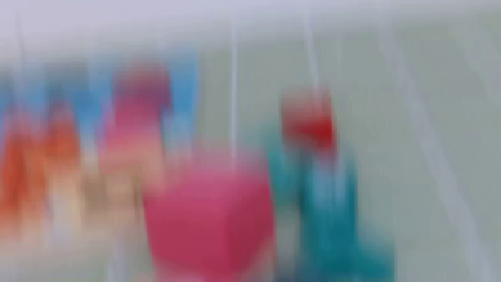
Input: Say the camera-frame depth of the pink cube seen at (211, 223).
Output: about 296 mm
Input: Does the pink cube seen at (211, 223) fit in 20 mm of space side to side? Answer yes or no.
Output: no
